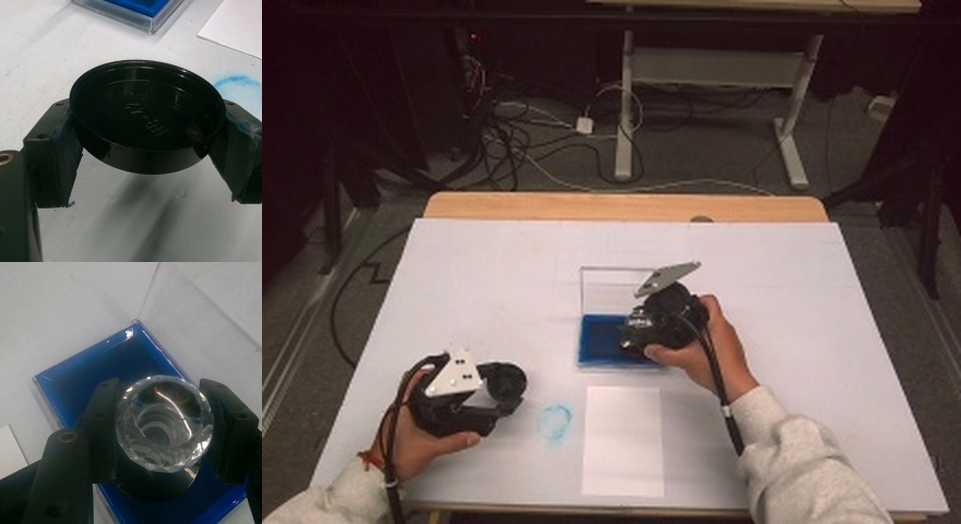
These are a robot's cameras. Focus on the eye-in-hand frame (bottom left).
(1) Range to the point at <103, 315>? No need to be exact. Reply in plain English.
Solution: The point at <103, 315> has a depth from the camera of 8 in.
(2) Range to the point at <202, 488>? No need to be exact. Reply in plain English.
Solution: The point at <202, 488> has a depth from the camera of 5 in.
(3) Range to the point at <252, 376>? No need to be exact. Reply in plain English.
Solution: The point at <252, 376> has a depth from the camera of 7 in.
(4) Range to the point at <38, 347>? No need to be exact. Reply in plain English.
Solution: The point at <38, 347> has a depth from the camera of 7 in.
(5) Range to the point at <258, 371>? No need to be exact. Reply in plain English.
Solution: The point at <258, 371> has a depth from the camera of 7 in.
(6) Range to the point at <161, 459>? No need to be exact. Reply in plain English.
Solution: The point at <161, 459> has a depth from the camera of 3 in.
